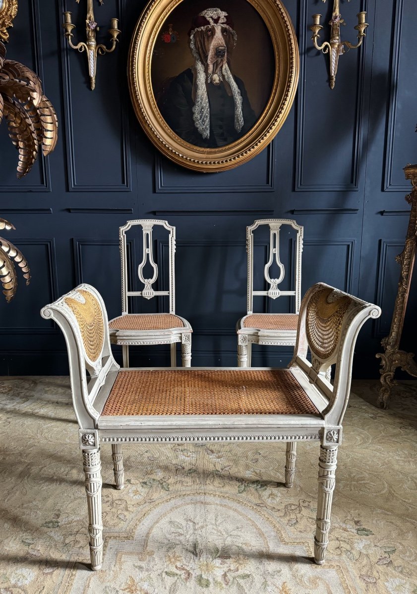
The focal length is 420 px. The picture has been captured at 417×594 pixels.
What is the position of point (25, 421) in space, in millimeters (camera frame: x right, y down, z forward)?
(-1111, 755, 2535)

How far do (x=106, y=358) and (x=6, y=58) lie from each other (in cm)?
245

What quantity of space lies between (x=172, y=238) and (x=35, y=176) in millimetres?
1117

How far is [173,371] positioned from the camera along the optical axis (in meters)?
1.74

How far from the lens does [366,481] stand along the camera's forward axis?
76.2 inches

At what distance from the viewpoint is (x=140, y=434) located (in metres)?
1.34

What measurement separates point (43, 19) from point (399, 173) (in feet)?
8.88

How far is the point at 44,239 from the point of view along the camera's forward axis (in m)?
3.12

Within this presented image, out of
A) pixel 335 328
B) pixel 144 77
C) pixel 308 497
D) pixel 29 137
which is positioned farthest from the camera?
pixel 144 77

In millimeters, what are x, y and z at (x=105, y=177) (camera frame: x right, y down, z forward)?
(-751, -872, 3049)

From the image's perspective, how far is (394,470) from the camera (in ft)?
6.67

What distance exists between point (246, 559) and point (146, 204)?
2347 mm

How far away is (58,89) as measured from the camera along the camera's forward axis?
2.96 m

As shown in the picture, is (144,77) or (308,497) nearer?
(308,497)

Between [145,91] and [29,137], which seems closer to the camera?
[29,137]

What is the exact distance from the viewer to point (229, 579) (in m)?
1.39

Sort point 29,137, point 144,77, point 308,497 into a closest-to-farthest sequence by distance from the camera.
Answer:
point 308,497
point 29,137
point 144,77

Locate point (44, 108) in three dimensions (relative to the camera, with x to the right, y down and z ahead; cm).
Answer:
(-83, -95, 212)

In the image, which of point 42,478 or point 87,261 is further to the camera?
point 87,261

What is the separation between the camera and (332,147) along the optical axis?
9.80 feet

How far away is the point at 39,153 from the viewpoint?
2.95 meters

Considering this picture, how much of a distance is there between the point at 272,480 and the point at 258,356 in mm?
1326

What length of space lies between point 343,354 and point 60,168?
8.39 ft
